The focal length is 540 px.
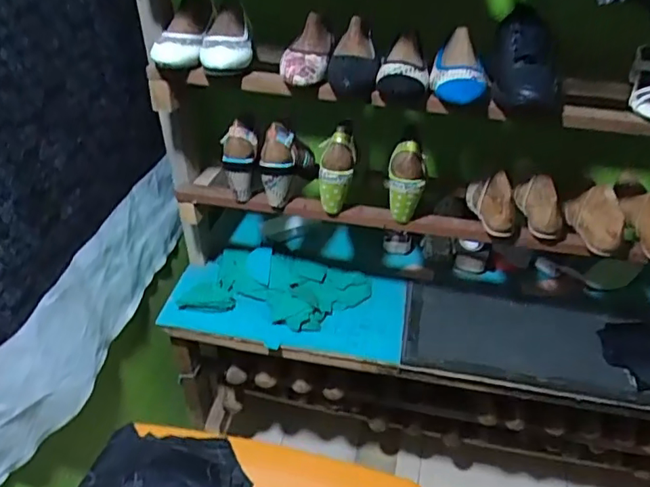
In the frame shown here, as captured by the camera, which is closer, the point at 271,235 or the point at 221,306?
the point at 221,306

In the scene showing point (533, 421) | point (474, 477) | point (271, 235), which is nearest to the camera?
point (533, 421)

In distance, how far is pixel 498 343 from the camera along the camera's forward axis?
3.687 ft

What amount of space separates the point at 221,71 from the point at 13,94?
0.971 ft

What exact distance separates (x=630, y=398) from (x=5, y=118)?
3.778 ft

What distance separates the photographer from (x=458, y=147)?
109.5 centimetres

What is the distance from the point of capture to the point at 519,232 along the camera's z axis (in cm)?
98.9

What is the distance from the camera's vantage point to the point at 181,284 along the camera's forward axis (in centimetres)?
122.9

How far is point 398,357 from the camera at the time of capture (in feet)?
3.610

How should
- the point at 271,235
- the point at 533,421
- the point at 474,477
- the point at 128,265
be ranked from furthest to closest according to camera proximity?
the point at 474,477 > the point at 271,235 > the point at 533,421 > the point at 128,265

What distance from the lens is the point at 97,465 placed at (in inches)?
30.71

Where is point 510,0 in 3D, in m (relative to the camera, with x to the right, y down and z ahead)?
(0.378, -0.497, 1.105)

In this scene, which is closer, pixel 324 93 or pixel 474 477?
pixel 324 93

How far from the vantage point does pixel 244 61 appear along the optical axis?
0.886 meters

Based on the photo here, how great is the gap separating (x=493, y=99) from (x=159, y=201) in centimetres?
72.7

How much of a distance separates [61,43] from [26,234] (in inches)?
11.59

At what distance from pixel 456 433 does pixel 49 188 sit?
1.128 meters

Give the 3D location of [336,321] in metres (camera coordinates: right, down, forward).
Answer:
(0.024, 0.168, 1.160)

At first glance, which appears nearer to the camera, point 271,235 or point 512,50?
point 512,50

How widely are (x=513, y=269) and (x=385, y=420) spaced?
20.19 inches

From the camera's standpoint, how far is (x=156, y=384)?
1.281 meters

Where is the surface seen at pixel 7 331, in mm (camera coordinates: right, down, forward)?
(-446, 123, 759)

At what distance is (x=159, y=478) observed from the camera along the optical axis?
751 mm
